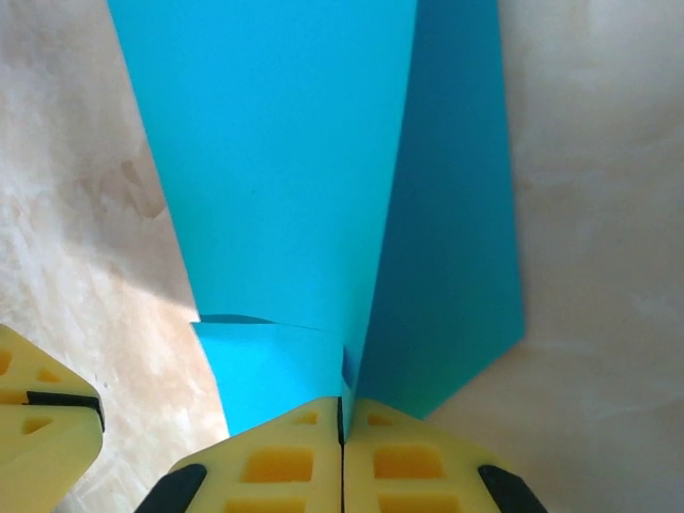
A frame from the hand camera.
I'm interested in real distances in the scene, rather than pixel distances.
### For the log: distance between the point at (430, 50) and the point at (53, 139)? A rough figure will do. Tell me briefly.
Just about 0.18 m.

### Would the point at (92, 473) be farther from the viewpoint than the point at (553, 302)?
Yep

### From the camera, how far is the point at (53, 139)? A rough figure will do. Tell me briefly.
Close to 0.18 m.

### The point at (430, 50) is how far from the camera? A rough figure will do. Tell me briefly.
It's about 0.07 m away.

### Of the point at (619, 202) and the point at (230, 20), which one is farther from the camera? Tell me briefly.
The point at (230, 20), I'd say.

### Can you tell how far the point at (37, 479) is from the camera? A rough figure will do. Tell me briefly.
Depth: 0.09 m.

### Please determine how far apart the point at (619, 202) and the point at (553, 302) are. A rough figure will do. Tell me briefly.
Just about 0.02 m.

